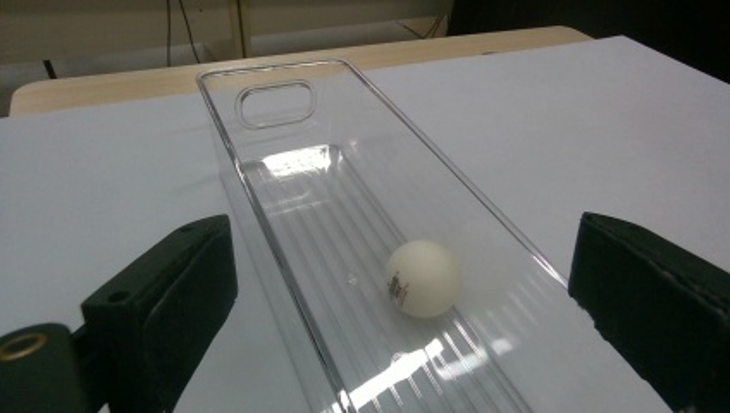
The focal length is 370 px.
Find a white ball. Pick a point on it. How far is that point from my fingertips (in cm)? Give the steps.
Where the fingertips would meet: at (399, 228), depth ≈ 11.2 cm
White ball: at (422, 277), depth ≈ 18.1 cm
Ahead = object depth − fingertip depth = 18.1 − 11.2 = 6.9 cm
Right of the fingertips ≈ 1.8 cm
Down from the fingertips ≈ 2.8 cm
Distance = √(ahead² + right² + down²) = √(6.9² + 1.8² + 2.8²) = 7.7 cm
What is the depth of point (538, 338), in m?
0.205
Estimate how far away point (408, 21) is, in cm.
167.3
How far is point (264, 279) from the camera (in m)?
0.211
